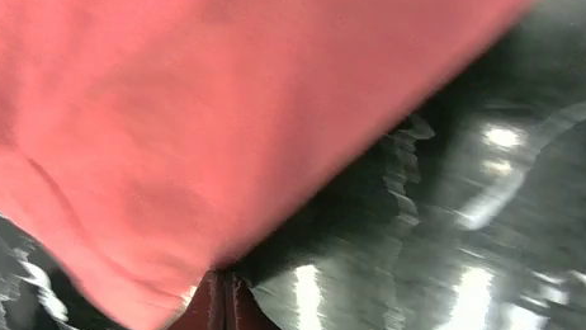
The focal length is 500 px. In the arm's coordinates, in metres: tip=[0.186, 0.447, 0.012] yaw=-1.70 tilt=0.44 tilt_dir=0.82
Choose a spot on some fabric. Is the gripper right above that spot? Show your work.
Fabric: pixel (145, 83)
Spot straight below the gripper: (227, 280)
Gap right in the picture: about -0.017 m
Gap up in the picture: about 0.062 m
Picture right, in the arm's axes = (cos(yaw), sin(yaw)) = (cos(-1.70), sin(-1.70)) = (-0.129, -0.992)
Picture up, in the arm's axes = (-sin(yaw), cos(yaw)) = (0.992, -0.129)
Move = gap right * picture right + gap up * picture up = -0.017 * (-0.129, -0.992) + 0.062 * (0.992, -0.129) = (0.064, 0.009) m
Target = tip + move = (0.186, 0.447) + (0.064, 0.009) = (0.250, 0.456) m
Length of the move = sqrt(0.064^2 + 0.009^2) = 0.065 m
Lined up (within 0.02 m)? 0.065 >= 0.02, so no
